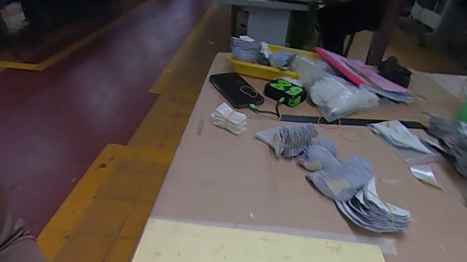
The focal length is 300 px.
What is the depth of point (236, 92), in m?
0.727
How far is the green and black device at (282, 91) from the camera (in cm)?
72.2
